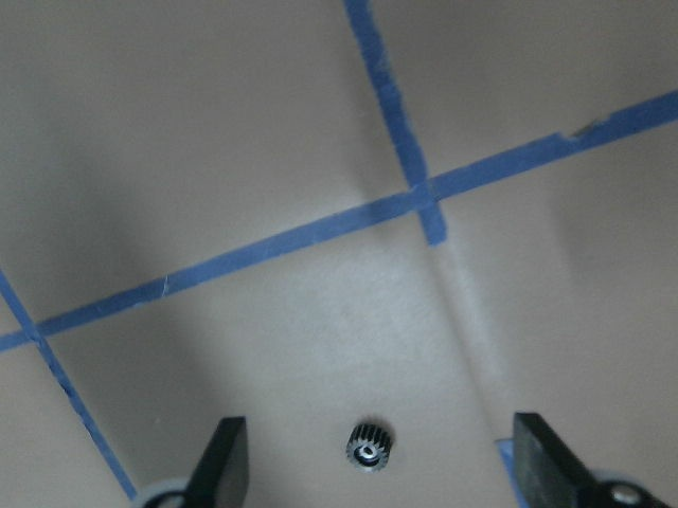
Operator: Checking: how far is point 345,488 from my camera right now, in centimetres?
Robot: around 26.7 centimetres
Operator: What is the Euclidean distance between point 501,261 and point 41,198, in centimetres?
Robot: around 22.7 centimetres
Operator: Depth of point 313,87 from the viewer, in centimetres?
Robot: around 19.7 centimetres
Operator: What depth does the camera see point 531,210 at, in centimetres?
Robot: around 19.3 centimetres
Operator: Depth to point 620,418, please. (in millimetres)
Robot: around 214 millimetres
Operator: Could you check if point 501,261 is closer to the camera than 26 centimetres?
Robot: yes
